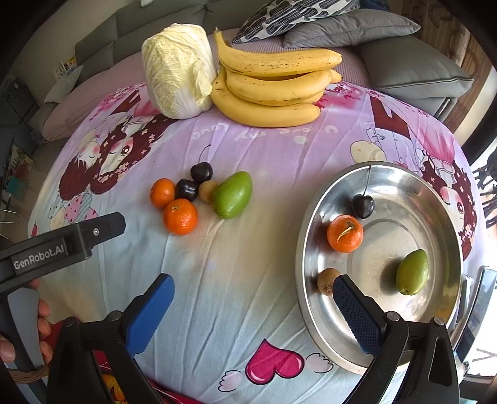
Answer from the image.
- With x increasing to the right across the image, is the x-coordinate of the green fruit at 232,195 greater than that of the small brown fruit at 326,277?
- no
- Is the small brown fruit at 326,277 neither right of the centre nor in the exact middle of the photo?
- no
